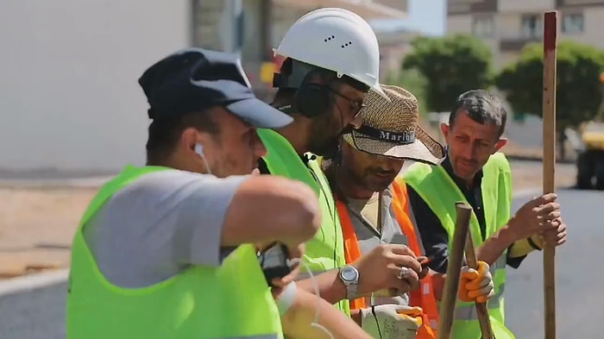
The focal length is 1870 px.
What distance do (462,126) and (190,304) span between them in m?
3.48

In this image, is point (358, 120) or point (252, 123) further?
point (358, 120)

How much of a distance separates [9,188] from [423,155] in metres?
29.7

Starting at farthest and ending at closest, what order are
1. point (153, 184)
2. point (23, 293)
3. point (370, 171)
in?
point (23, 293) > point (370, 171) > point (153, 184)

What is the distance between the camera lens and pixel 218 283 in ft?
11.9

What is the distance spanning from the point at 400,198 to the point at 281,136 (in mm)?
1640

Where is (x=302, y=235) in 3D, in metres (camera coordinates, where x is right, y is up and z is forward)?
(0.00, -0.12, 3.47)

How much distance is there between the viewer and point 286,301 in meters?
4.28

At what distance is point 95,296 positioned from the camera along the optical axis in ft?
11.8

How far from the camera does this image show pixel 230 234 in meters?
3.43

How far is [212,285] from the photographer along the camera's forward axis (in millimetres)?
3600

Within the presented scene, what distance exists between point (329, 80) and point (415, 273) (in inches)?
25.3

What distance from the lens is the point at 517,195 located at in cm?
3709

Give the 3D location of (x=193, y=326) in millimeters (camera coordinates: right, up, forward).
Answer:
(-207, -300, 3570)

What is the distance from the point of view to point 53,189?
118 feet

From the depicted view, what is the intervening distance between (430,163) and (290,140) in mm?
1131

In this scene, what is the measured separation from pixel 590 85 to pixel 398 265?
68.0 metres

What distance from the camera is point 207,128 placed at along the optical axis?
3684 mm

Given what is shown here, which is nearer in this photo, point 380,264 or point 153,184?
point 153,184

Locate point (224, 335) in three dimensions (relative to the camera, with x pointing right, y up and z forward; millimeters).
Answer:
(-149, -319, 3601)

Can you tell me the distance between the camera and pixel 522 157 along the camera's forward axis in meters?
72.8

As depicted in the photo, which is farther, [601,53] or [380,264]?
[601,53]

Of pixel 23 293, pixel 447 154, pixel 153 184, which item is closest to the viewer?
pixel 153 184
